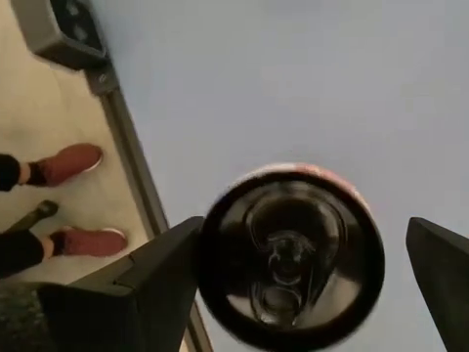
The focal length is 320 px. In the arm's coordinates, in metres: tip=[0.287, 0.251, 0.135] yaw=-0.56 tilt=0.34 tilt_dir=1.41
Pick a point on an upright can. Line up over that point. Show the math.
Upright can: at (291, 256)
Spot straight below the gripper: (310, 231)
Error right in the image ≈ -0.005 m
Error up in the image ≈ -0.003 m
Image right, in the arm's axes = (cos(yaw), sin(yaw)) = (cos(-0.56), sin(-0.56)) = (0.847, -0.531)
Image up, in the arm's axes = (-sin(yaw), cos(yaw)) = (0.531, 0.847)
Move = error right × image right + error up × image up = -0.005 × (0.847, -0.531) + (-0.003) × (0.531, 0.847) = (-0.006, 0.000) m
Goal = tip + move = (0.287, 0.251) + (-0.006, 0.000) = (0.281, 0.251) m
Length of the move = √((-0.006)² + 0.000²) = 0.006 m
Lined up already (within 0.02 m)? 0.006 < 0.02, so yes
